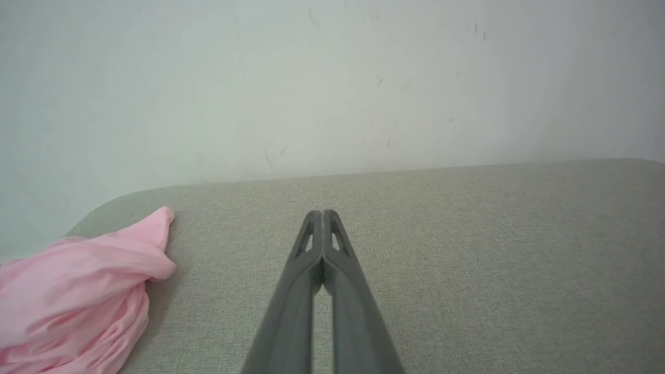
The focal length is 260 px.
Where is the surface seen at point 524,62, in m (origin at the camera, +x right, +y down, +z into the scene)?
(0.372, -0.229, 0.469)

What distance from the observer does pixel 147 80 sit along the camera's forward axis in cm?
46.5

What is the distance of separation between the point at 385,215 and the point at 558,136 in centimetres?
52.8

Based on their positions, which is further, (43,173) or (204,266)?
(43,173)

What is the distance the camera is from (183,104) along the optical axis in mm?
494

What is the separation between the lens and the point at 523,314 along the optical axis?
21.0 centimetres

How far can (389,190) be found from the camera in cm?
38.5

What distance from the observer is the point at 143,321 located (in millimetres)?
216

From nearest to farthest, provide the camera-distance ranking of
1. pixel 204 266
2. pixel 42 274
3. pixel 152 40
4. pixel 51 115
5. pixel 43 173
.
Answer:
pixel 42 274, pixel 204 266, pixel 152 40, pixel 51 115, pixel 43 173

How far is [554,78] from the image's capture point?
487mm

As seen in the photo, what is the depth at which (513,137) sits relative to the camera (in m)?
0.559

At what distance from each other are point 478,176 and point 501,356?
28.6cm

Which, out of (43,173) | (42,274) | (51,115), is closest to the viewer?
(42,274)

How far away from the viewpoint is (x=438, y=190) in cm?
37.6

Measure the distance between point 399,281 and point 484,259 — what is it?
0.094 metres

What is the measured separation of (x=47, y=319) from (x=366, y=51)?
0.506 meters

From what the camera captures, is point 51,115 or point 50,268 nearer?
point 50,268

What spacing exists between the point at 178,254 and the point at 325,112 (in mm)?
354

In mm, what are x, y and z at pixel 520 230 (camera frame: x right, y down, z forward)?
(223, 55, 292)

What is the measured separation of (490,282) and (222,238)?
11.55 inches

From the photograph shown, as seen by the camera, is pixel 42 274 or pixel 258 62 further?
pixel 258 62

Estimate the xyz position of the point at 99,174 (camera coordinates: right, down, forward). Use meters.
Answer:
(-0.526, -0.019, 0.575)

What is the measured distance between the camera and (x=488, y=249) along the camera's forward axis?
0.882 feet
